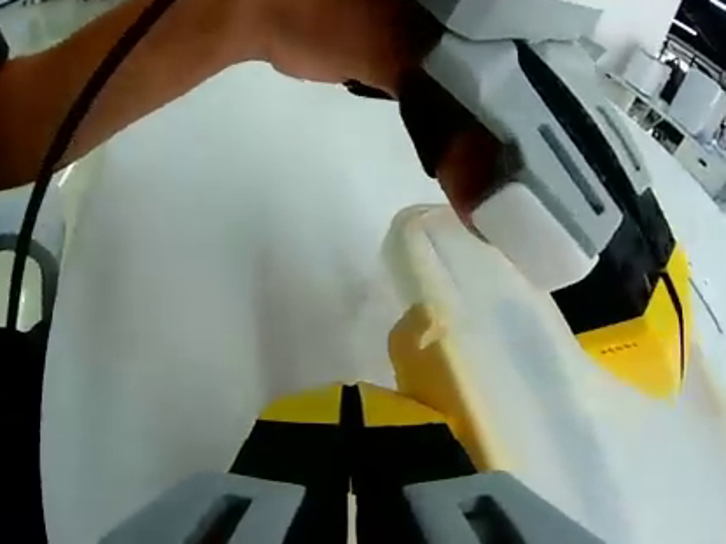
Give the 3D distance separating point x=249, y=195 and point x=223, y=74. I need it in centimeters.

Estimated: 21 centimeters.

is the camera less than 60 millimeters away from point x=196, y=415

No

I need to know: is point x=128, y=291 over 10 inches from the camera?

No

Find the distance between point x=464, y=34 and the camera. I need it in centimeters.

Somewhere near 9 centimeters.

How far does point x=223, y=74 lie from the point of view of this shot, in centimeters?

Point x=223, y=74 sits about 34 centimeters away.

